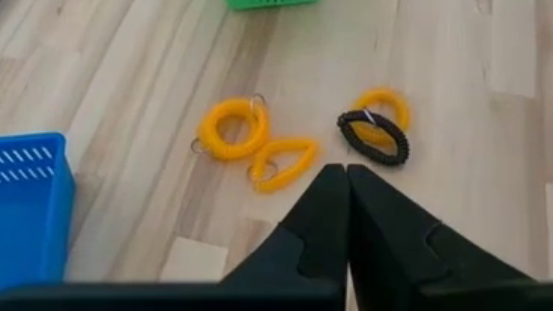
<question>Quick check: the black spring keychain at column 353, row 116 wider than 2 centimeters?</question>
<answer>yes</answer>
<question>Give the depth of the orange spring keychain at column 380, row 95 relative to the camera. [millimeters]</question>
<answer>~421 millimeters</answer>
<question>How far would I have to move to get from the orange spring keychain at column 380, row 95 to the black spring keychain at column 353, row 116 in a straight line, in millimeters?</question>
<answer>~39 millimeters</answer>
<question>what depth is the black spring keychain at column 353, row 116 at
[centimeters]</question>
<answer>~39.8 centimeters</answer>
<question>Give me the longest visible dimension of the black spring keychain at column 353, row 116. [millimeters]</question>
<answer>~64 millimeters</answer>
